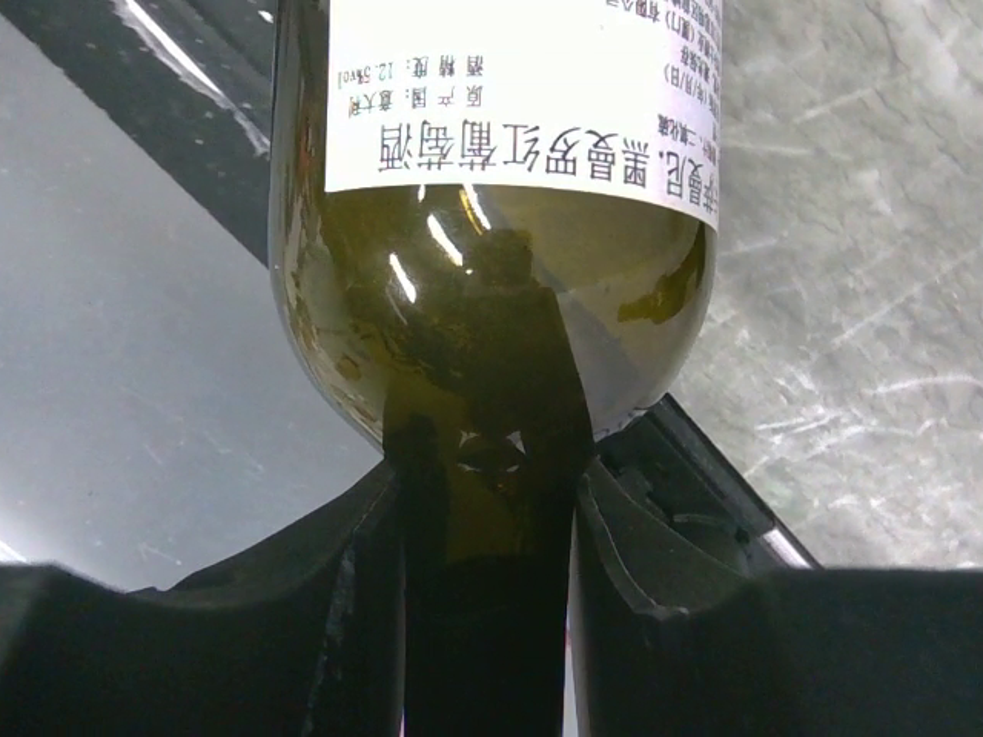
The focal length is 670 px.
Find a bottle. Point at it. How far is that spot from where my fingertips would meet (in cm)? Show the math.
Where the fingertips would meet: at (494, 449), depth ~ 14.9 cm
Bottle: at (492, 215), depth ~ 8.4 cm
Forward = object depth - fingertip depth = 8.4 - 14.9 = -6.5 cm
Right of the fingertips ~ 0.2 cm
Down from the fingertips ~ -3.7 cm
Straight-line distance = sqrt(forward**2 + right**2 + down**2) = sqrt((-6.5)**2 + 0.2**2 + (-3.7)**2) = 7.5 cm
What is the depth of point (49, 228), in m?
0.365
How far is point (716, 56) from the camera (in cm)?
10.3
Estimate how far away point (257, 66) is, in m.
0.302
